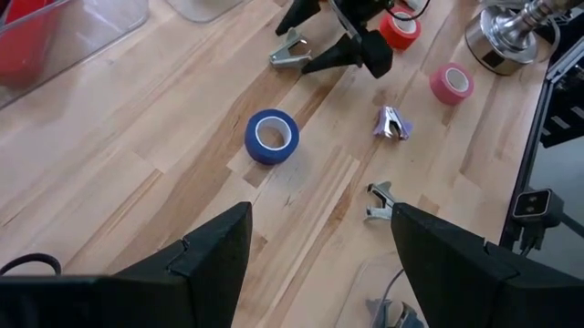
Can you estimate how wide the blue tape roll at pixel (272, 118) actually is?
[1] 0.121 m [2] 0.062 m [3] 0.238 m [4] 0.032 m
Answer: [2]
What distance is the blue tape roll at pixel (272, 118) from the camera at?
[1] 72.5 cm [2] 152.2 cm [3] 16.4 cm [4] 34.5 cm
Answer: [4]
